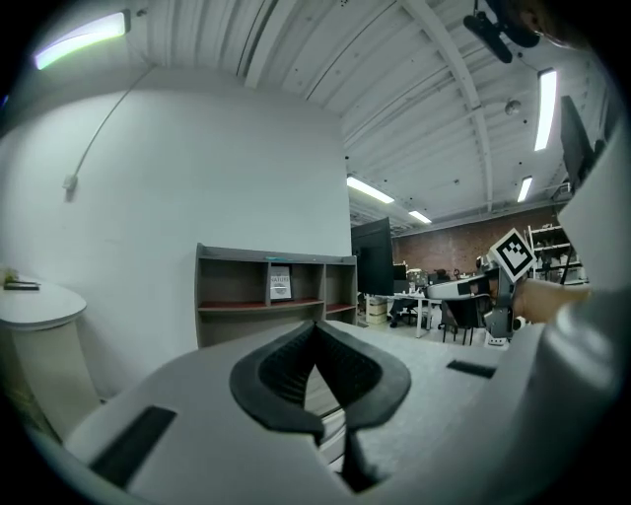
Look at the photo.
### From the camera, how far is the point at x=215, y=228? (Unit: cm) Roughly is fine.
I'd say 68 cm.

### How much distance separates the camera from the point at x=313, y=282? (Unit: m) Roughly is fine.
Its depth is about 0.91 m.

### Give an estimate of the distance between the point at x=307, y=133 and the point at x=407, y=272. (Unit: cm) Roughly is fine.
My estimate is 276 cm.

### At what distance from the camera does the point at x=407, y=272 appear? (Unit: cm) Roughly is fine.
About 252 cm from the camera.

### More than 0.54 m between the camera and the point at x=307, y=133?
yes

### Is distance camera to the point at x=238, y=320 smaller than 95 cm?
yes

